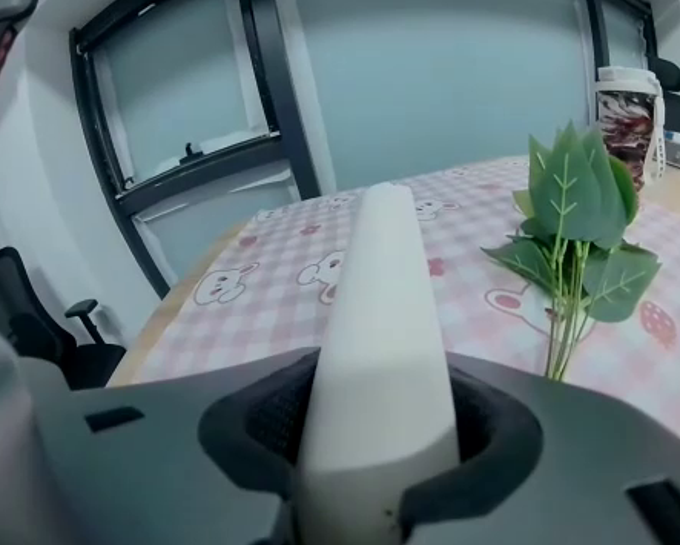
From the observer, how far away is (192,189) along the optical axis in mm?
874

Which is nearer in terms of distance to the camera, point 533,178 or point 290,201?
point 533,178

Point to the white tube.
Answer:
[369,330]

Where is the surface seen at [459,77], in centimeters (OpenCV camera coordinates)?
(47.3, -79.3, 66.1)

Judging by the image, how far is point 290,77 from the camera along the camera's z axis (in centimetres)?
61.7

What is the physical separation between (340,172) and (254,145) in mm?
354

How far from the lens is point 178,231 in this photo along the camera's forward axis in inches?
39.25

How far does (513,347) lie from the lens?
0.442 ft

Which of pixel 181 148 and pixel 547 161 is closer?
pixel 547 161

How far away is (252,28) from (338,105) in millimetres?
426

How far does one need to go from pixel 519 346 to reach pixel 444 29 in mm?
1123

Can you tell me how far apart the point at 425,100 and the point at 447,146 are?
0.221 metres

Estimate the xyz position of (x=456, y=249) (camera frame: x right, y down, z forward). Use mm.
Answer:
(132, -23, 241)

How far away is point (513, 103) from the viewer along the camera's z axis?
697 mm

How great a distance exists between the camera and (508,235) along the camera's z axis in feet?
0.746

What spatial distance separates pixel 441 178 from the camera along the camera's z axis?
17.89 inches

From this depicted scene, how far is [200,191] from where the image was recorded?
0.888m

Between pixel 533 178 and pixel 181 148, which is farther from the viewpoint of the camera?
pixel 181 148
